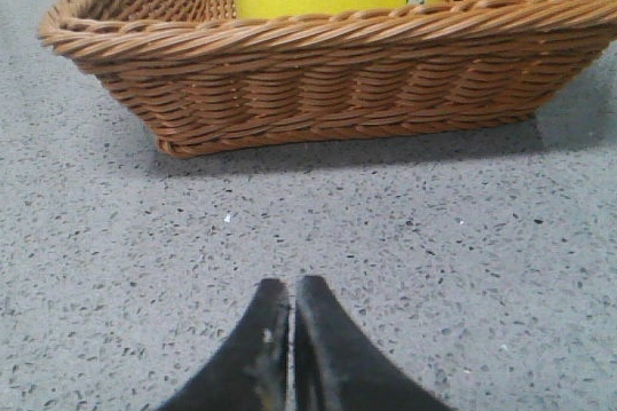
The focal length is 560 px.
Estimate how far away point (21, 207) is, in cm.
23.8
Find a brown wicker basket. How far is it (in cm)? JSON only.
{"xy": [536, 1], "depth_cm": 19.9}
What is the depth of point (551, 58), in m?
0.217
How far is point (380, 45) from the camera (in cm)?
20.0
